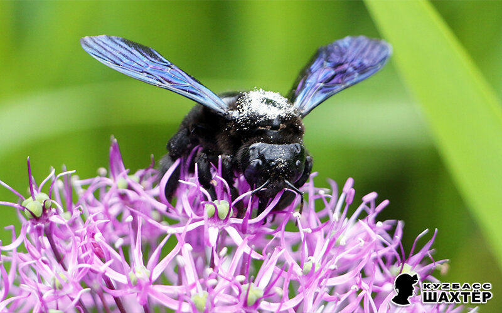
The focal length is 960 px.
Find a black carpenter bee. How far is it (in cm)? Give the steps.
Pixel: (246, 115)
Edge pixels: (85, 50), (374, 72)
Size in pixels = sqrt((374 - 85)^2 + (72 - 50)^2) = 290 px
Actual size: about 3.1 cm
Distance = focal length * actual size / size in pixels = 960 * 3.1 / 290 = 10.3 cm
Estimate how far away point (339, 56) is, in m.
0.118
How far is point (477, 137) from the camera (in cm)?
8.6
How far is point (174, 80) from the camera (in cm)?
10.3
